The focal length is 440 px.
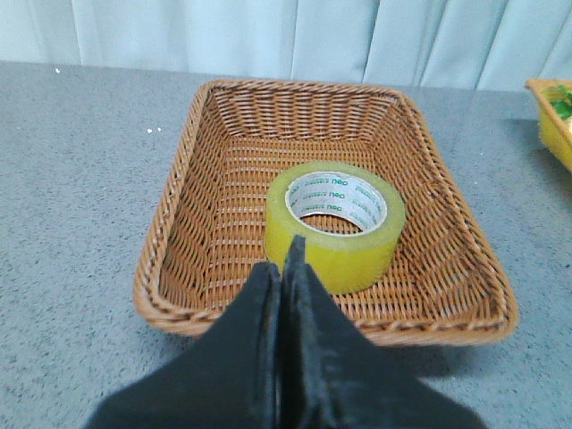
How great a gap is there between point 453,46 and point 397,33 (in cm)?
9.7

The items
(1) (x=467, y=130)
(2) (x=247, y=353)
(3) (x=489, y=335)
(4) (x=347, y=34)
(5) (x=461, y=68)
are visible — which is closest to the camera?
(2) (x=247, y=353)

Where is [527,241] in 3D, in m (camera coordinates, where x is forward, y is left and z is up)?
(0.425, -0.232, -0.045)

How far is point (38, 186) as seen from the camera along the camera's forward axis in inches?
17.07

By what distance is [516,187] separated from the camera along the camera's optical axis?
49.8 cm

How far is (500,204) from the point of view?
0.470 m

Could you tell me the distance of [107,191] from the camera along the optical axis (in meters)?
0.435

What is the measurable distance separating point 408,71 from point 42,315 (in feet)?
1.939

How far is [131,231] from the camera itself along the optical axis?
0.395 metres

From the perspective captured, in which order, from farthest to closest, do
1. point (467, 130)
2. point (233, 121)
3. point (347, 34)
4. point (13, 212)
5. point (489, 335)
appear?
point (347, 34) → point (467, 130) → point (233, 121) → point (13, 212) → point (489, 335)

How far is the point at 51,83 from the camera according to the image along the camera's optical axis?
608 mm

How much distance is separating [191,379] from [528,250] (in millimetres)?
428

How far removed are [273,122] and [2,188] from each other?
28.4cm

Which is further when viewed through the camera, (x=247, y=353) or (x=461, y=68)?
(x=461, y=68)

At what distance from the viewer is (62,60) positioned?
64.8 cm

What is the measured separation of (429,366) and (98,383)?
8.76 inches

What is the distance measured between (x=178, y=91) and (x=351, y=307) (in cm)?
42.2

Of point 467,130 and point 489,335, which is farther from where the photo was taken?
point 467,130

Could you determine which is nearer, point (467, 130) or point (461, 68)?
point (467, 130)

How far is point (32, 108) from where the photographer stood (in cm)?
55.2

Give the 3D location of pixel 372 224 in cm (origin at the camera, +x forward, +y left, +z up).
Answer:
(36.9, -7.2, -2.5)

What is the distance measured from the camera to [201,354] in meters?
0.072

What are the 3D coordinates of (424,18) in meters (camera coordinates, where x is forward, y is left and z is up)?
(0.634, -0.197, 0.253)
